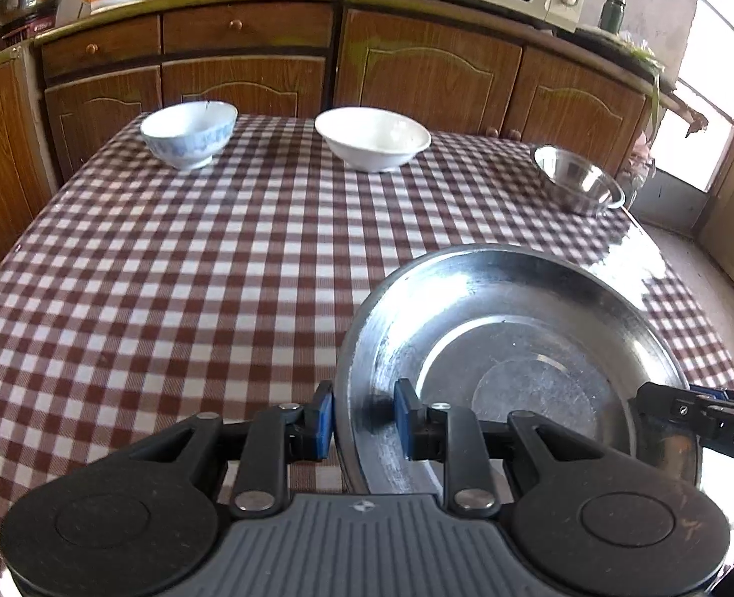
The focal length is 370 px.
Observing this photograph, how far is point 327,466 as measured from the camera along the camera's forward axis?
208 millimetres

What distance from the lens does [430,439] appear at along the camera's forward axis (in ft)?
0.333

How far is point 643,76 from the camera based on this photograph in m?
0.600

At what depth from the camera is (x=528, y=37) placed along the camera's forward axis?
58.1 cm

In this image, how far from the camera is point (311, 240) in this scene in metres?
0.354

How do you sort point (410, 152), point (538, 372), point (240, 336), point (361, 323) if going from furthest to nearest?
point (410, 152)
point (240, 336)
point (538, 372)
point (361, 323)

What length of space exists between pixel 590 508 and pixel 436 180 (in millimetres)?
476

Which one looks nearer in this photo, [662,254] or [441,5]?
[662,254]

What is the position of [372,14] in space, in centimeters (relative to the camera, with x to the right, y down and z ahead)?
(1.1, -55.3, 57.2)

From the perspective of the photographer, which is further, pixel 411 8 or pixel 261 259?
pixel 411 8

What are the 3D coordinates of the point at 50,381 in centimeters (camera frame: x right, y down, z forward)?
(-24.2, 6.2, 20.2)

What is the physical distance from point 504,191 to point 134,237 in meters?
0.476

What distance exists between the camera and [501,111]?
2.342ft

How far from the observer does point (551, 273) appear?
21.5 cm

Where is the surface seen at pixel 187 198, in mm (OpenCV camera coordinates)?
(-205, -114, 380)

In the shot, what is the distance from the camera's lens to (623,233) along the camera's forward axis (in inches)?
18.77

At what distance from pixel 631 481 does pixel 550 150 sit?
60.9cm

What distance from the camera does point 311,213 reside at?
0.383 meters

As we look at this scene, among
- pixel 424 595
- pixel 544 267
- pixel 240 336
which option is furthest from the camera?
pixel 240 336

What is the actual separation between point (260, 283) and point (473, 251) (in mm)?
181

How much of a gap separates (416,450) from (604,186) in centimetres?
60.6

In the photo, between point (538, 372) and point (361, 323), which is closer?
point (361, 323)

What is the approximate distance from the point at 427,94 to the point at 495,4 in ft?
0.954
